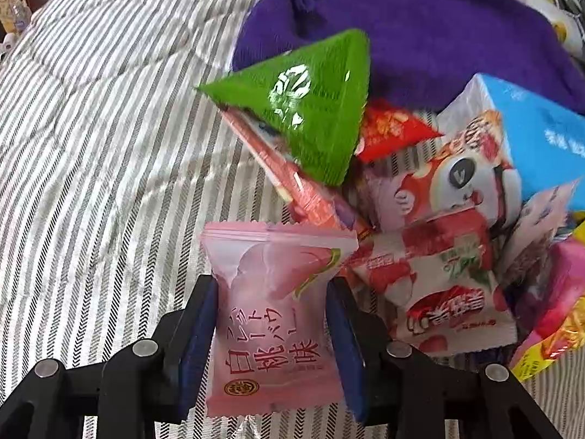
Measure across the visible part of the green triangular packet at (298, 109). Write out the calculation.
Physical span ≈ 6.6 cm
Edge pixels: (279, 55), (326, 184)
Span in the image = √((326 − 279)² + (184 − 55)²) = 137 px
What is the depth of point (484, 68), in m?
0.246
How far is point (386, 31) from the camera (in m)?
0.245
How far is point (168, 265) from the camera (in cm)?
15.7
